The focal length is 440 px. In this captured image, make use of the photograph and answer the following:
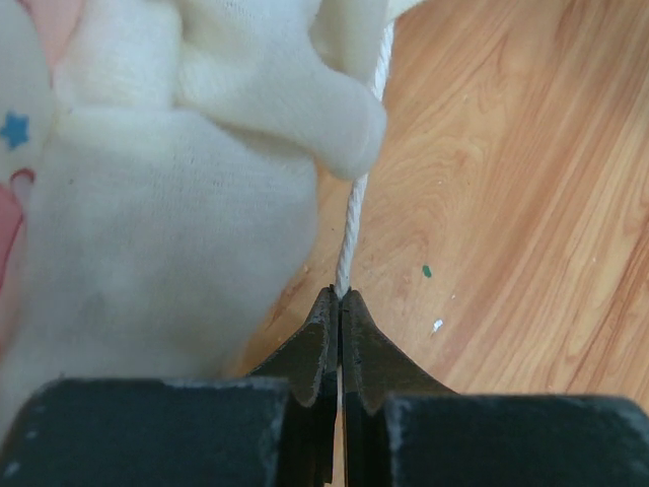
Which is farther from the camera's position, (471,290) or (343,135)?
(471,290)

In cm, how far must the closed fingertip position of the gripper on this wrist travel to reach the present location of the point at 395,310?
5.8

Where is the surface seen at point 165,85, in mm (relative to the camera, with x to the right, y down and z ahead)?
(-25, -25, 72)

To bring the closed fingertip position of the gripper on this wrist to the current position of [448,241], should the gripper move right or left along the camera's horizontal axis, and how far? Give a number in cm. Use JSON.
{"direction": "right", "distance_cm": 5.4}

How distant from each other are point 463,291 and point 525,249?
0.040m

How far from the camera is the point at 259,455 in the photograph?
3.1 cm

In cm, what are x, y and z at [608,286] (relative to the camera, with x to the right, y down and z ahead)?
(14.4, 2.2, 21.3)

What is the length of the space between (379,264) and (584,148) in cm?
13.4

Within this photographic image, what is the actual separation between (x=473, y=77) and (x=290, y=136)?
0.617ft

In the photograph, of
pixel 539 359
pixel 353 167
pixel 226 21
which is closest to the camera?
pixel 226 21

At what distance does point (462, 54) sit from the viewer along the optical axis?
0.775ft

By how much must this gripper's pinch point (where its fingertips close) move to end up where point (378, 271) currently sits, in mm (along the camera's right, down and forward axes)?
(19, -6, 53)

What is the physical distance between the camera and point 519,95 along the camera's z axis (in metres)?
0.234

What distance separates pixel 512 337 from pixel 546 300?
0.085 feet

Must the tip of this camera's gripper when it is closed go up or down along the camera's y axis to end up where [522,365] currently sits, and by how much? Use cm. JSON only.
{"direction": "down", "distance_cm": 3.8}

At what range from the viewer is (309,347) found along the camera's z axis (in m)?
0.094

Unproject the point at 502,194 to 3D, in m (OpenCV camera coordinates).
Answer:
(0.091, -0.025, 0.218)

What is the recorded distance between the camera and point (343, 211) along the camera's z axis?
0.677 ft

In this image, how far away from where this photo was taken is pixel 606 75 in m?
0.244

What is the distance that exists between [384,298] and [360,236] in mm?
31

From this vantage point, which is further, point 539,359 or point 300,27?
point 539,359

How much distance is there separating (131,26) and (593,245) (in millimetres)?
227

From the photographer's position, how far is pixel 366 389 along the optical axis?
7.1 centimetres

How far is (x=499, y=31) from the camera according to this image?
243 millimetres

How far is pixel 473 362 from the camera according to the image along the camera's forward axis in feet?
0.645

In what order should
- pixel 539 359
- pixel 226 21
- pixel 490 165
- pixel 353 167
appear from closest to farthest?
1. pixel 226 21
2. pixel 353 167
3. pixel 539 359
4. pixel 490 165
